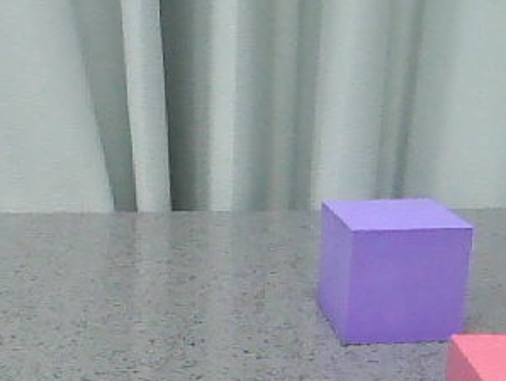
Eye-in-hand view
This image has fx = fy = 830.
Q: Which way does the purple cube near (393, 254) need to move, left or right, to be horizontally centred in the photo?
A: left
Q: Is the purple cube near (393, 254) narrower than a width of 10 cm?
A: yes
